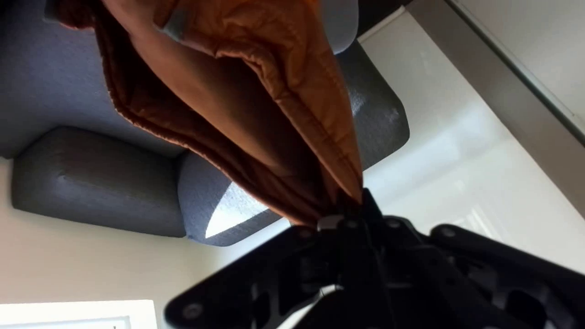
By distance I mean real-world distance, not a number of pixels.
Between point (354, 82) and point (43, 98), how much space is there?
35.46 inches

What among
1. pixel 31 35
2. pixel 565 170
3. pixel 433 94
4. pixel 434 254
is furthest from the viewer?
pixel 433 94

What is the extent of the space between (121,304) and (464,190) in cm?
137.5

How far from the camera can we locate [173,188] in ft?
4.342

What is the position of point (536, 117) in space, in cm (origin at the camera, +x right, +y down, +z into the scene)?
(91.6, -18.9, 127.0)

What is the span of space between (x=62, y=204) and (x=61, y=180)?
119mm

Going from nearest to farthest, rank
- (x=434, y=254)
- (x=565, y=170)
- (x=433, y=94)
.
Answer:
(x=434, y=254), (x=565, y=170), (x=433, y=94)

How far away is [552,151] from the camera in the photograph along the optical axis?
1.211 meters

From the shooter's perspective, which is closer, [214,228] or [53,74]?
[53,74]

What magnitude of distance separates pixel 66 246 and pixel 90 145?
14.60 inches

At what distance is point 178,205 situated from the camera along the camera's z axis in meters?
1.334

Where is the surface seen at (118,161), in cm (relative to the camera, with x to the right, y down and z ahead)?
(-60.1, -1.9, 115.0)

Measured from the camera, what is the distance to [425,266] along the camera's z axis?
0.309ft

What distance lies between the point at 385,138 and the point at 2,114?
1.176m

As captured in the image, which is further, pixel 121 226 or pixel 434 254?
pixel 121 226

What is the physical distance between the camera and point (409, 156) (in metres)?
1.406

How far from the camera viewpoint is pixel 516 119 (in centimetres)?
129.6

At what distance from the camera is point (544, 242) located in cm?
115.1

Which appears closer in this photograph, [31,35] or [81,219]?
[31,35]

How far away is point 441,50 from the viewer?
150.0 centimetres

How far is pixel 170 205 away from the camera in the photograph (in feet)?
4.292

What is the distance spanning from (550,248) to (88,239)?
5.308 feet

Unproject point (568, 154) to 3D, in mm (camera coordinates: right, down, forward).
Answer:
(967, -44, 1184)
